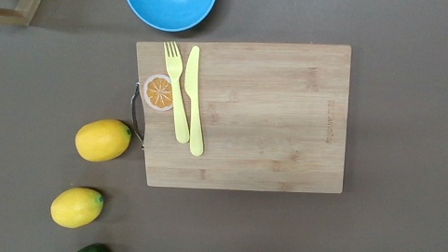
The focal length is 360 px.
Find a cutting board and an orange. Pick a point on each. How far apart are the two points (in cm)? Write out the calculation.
Cutting board: at (275, 99), depth ≈ 56.0 cm
Orange: at (156, 86), depth ≈ 56.0 cm
Difference in the image plane ≈ 18.5 cm
Depth difference = 56.0 - 56.0 = 0.0 cm
Straight-line distance = √(difference in the image plane² + depth difference²) = √(18.5² + 0.0²) = 18.5 cm
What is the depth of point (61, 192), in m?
0.633
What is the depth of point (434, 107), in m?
0.565
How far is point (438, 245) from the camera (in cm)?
62.1
